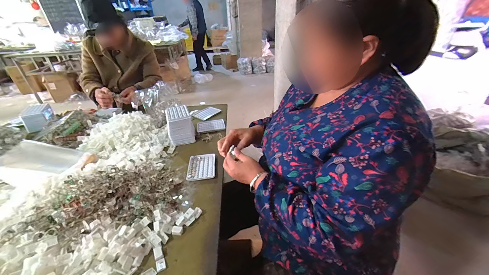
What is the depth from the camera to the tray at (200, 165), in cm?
75.4
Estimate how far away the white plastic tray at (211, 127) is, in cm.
99.5
